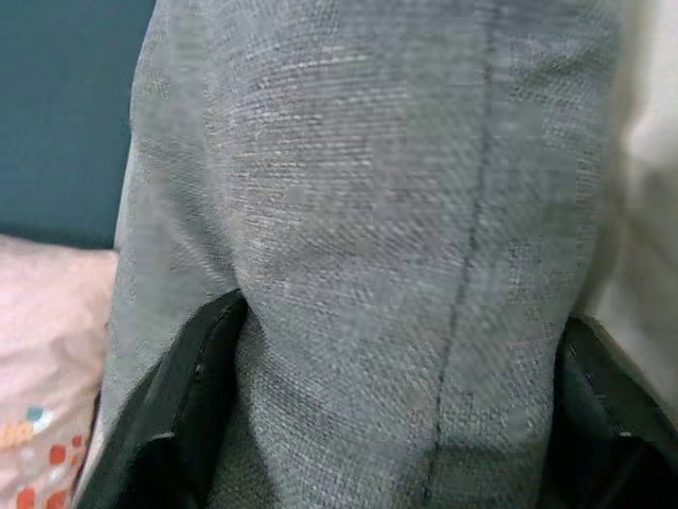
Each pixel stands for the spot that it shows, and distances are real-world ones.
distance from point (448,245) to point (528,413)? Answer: About 3.1 cm
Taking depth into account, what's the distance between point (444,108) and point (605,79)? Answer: About 3.0 cm
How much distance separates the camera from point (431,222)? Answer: About 6.2 cm
